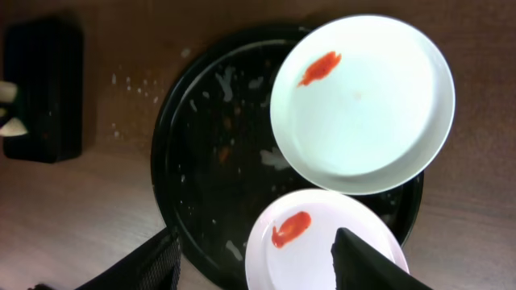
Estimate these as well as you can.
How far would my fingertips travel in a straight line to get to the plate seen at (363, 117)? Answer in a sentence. The gap from the gripper tips to the plate seen at (363, 117) is around 0.237 m.
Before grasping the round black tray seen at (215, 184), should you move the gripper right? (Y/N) N
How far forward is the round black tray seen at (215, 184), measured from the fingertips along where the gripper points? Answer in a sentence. Moving straight along its axis, the tool tip reaches the level of the round black tray seen at (215, 184) after 0.253 m.
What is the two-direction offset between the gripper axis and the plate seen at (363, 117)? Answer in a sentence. In gripper coordinates, pointing the fingers straight at the plate seen at (363, 117) calls for a shift of 0.118 m to the right and 0.021 m down.
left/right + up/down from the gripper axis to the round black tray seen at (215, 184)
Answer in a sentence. Aligning the claw with the round black tray seen at (215, 184) in the gripper's own frame takes 0.060 m to the left and 0.143 m down.
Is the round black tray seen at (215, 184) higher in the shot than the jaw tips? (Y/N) Y.
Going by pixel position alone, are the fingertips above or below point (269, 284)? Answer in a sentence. The fingertips appear above point (269, 284) in the picture.
